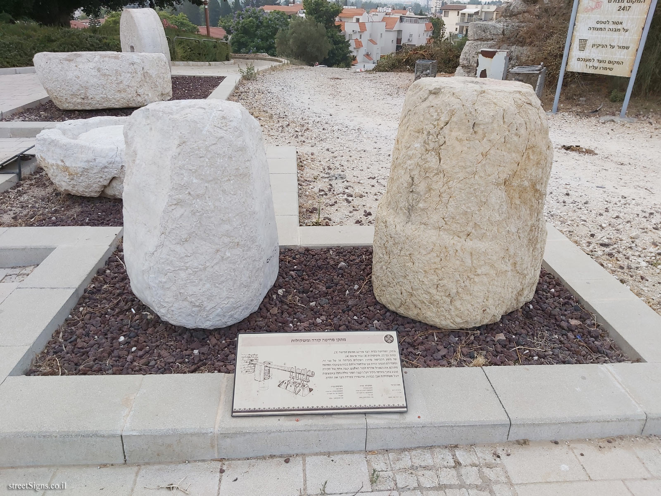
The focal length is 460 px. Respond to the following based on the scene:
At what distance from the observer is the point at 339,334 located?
8.19ft

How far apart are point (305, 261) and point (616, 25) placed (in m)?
8.32

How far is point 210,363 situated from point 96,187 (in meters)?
2.89

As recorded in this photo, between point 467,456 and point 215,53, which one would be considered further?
point 215,53

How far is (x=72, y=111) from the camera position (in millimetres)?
8203

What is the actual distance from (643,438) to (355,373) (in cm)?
156

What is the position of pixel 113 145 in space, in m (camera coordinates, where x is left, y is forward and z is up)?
(2.18, 4.60, 1.03)

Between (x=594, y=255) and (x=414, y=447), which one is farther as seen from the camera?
(x=594, y=255)

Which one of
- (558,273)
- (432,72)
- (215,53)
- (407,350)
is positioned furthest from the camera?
(215,53)

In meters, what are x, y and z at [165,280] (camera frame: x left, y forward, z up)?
(0.92, 2.55, -0.18)

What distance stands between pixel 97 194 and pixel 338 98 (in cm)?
742

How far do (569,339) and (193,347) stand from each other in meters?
2.39

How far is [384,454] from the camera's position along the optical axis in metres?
2.32

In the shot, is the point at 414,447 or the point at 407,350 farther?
the point at 407,350

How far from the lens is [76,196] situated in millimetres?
4945

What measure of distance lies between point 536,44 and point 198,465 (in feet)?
38.7

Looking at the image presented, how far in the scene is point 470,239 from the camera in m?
2.65

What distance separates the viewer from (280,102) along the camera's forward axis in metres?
10.2

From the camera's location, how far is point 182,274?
2537 millimetres

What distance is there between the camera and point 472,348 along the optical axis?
2.84m

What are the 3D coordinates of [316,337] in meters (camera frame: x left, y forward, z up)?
(0.08, 2.49, -0.48)

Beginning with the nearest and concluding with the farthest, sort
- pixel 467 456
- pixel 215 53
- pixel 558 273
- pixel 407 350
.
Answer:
pixel 467 456
pixel 407 350
pixel 558 273
pixel 215 53

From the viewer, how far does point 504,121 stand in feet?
8.02
